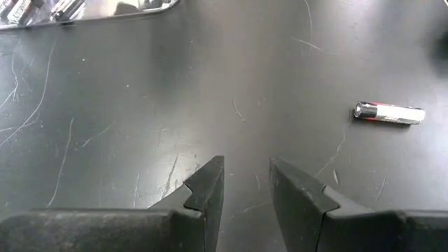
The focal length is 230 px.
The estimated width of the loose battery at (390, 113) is 1.5 cm.
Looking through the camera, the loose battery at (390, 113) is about 19.3 cm away.
